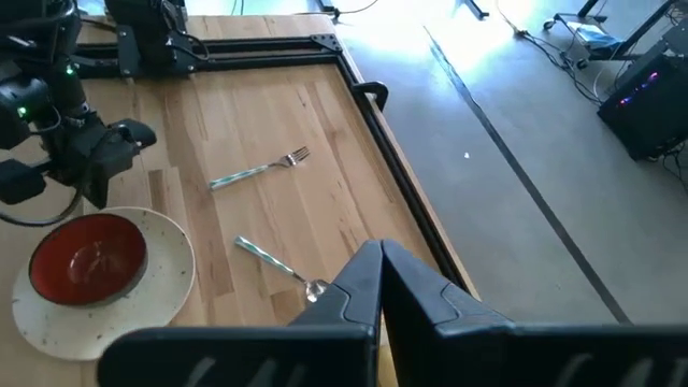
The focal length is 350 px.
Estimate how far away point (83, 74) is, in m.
0.62
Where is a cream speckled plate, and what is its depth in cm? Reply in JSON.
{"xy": [70, 332], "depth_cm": 41.8}
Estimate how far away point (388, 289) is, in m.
0.09
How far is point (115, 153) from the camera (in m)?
0.42
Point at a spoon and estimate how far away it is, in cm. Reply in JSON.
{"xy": [312, 286], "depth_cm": 51.9}
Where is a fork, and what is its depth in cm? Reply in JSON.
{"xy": [295, 157], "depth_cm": 63.9}
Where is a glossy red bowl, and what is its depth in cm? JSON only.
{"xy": [87, 264], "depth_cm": 43.4}
